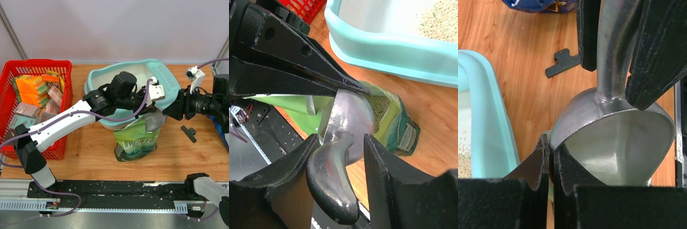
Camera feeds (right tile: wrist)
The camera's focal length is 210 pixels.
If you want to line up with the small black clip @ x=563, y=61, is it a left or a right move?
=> right
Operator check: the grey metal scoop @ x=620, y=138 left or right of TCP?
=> right
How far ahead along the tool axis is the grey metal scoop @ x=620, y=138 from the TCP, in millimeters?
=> 6
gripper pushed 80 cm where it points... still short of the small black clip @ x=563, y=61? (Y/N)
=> N
